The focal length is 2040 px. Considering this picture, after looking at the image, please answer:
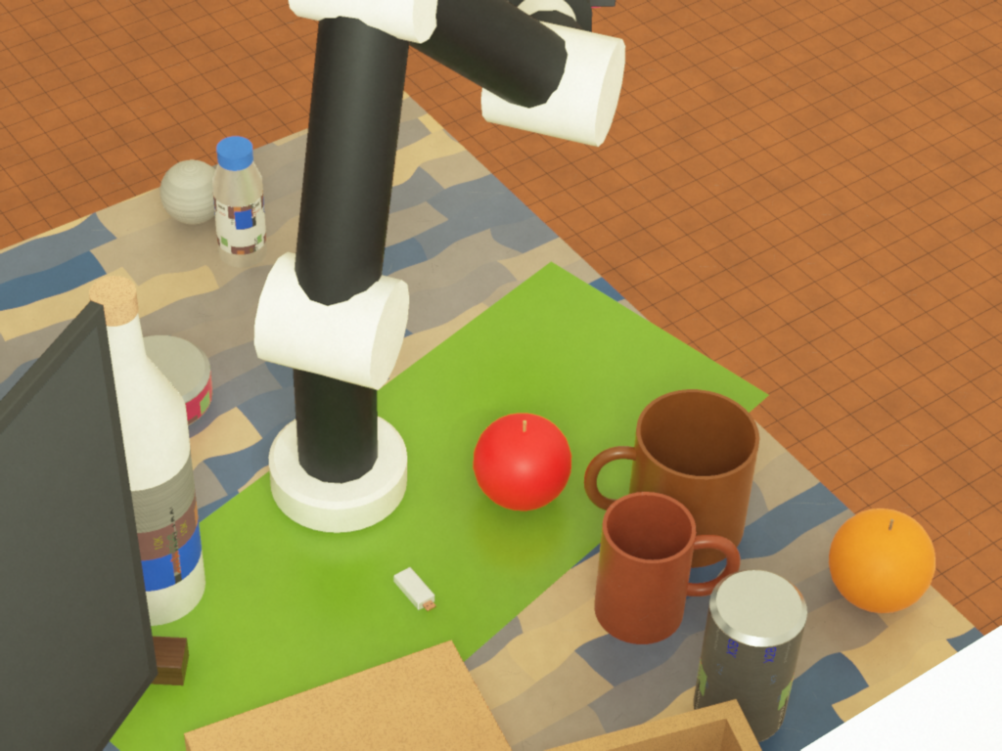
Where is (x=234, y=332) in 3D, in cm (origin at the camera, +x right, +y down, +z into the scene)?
(-22.5, -3.6, 172.1)

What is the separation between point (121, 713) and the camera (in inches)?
50.58

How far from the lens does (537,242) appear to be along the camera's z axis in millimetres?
1813

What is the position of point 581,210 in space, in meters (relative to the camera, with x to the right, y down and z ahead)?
(0.123, -0.250, 3.093)

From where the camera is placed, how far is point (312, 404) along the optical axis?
4.928ft

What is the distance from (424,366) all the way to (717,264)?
138.1 centimetres

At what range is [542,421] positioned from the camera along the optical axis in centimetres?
156.7

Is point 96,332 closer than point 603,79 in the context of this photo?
Yes

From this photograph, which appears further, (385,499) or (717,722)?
(385,499)

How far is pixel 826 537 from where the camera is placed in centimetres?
158.2

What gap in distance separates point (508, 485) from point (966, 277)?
1.634 meters

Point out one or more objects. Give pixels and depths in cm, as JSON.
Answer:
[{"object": "can", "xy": [751, 647], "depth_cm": 136.0}, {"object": "bottle", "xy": [239, 204], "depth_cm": 172.8}]

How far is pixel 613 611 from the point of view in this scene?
148.9cm

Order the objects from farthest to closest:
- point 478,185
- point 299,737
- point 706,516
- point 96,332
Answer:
1. point 478,185
2. point 706,516
3. point 299,737
4. point 96,332

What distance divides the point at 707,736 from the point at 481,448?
1.001 ft

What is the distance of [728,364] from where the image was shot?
9.416 feet

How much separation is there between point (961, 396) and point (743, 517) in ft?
4.498

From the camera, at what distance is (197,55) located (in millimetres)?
3338
